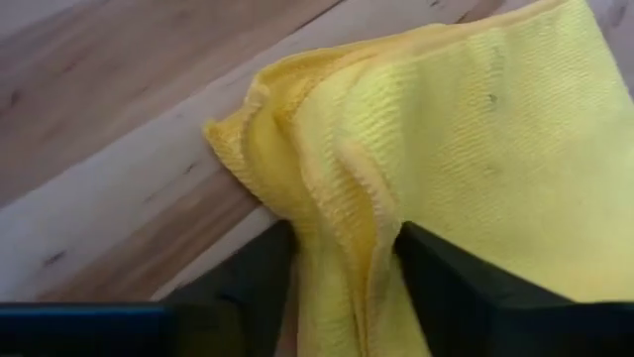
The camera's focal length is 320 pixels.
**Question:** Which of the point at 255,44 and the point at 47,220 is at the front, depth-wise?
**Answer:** point at 47,220

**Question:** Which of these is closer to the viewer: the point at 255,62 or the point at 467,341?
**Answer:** point at 467,341

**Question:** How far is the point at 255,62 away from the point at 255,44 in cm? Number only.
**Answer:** 0.7

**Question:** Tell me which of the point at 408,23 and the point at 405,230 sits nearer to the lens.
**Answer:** point at 405,230

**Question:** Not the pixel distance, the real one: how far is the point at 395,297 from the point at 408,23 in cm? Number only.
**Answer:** 10.8

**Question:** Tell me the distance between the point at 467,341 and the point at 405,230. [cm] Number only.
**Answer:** 3.7

